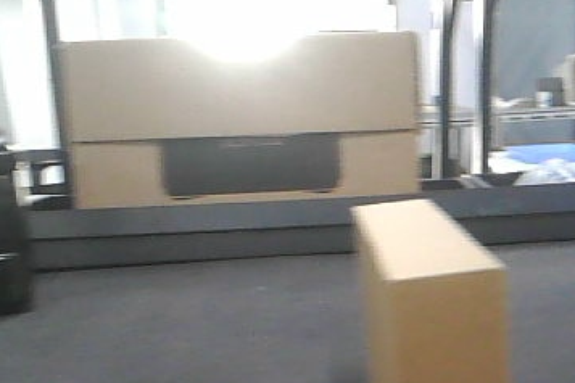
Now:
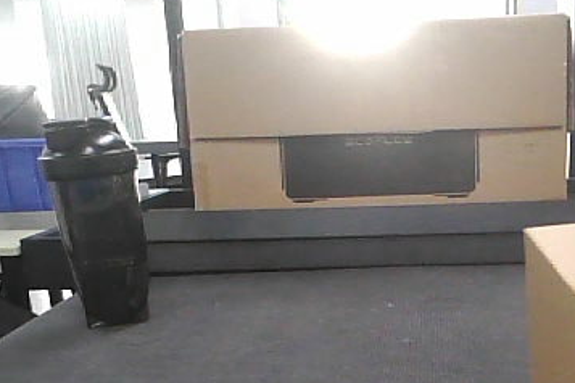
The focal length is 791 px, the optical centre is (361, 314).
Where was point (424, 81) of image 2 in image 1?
[287, 88]
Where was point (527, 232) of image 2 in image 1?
[350, 209]
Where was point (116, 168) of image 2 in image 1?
[1, 168]
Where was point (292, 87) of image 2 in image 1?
[165, 94]
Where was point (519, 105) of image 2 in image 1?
[372, 110]
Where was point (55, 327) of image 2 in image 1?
out of view
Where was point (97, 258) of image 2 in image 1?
out of view
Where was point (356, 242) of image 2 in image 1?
[231, 235]
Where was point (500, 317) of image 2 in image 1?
[356, 294]
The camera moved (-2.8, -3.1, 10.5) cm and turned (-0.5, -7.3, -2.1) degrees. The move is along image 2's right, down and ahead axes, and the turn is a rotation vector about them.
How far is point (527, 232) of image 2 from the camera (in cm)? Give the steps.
Match in image 1: (350, 209)
Lens distortion: small
Without the rotation = (350, 209) rotated by (0.5, 7.3, 2.1) degrees = (455, 203)
Shift in x = 455 - 527 = -72 px
Pixels from centre = 455 - 361 = 94 px
Depth = (focal length × move right - pixels from centre × move ahead) / shift = (791 × (-2.8) - 94 × 10.5) / (-72) = (-2214.8 - 987) / (-72) = -3201.8 / (-72) = 44.5 cm
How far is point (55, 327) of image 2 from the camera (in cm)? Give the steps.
Match in image 1: out of view, so can't triangulate
Estimated depth ≈ 82.3 cm
